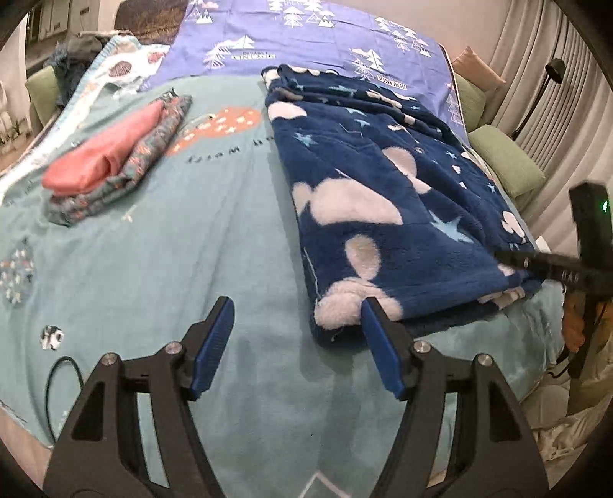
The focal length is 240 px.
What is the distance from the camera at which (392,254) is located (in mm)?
140

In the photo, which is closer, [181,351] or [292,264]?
[181,351]

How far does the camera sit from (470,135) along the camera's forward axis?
105.0cm

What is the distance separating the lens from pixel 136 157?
24.0 cm

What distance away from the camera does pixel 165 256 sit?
0.559ft

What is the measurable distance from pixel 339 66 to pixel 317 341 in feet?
3.158

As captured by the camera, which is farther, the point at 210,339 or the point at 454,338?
the point at 454,338

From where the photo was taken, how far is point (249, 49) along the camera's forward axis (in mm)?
692

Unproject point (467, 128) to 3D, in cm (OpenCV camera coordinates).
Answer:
(107.3, -71.3, 106.8)

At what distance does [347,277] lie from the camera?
0.132 metres

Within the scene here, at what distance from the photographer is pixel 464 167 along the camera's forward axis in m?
0.311

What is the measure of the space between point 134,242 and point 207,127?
8.64 inches

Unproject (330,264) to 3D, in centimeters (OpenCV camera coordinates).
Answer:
(2.0, 1.3, 13.8)

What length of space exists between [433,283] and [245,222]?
144 mm

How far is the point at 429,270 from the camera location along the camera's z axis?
0.452 ft

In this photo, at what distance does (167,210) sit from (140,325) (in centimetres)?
11.4

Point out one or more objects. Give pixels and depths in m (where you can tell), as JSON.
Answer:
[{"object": "purple tree-print sheet", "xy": [306, 34]}, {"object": "teal blanket", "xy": [191, 249], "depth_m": 0.171}, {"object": "black cable", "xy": [47, 390]}, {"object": "navy fleece garment", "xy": [383, 191], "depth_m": 0.181}, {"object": "pink garment", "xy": [103, 153], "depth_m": 0.232}]
